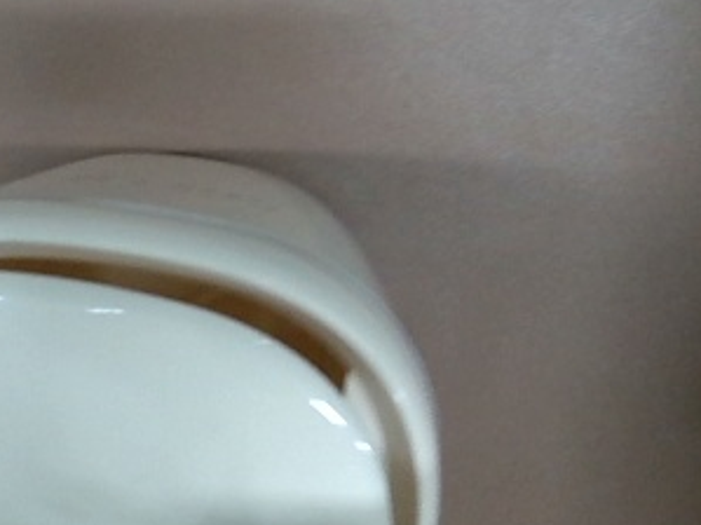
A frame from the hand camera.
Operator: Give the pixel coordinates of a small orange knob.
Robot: No small orange knob in view, so I can't say.
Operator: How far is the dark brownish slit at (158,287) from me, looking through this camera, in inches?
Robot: 6.2 in
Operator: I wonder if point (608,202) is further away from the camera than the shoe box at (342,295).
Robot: I can't see the shoe box here.
